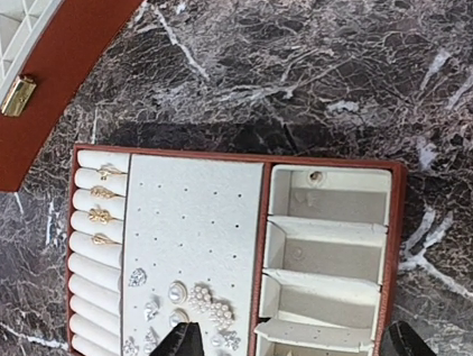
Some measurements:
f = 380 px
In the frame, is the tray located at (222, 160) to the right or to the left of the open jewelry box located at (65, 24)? right
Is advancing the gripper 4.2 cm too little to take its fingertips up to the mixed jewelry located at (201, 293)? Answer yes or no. Yes
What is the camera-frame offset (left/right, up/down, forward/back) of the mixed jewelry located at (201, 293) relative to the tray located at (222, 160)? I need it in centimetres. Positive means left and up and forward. [1.1, -6.6, -0.7]
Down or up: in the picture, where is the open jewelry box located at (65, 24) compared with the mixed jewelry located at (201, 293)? up
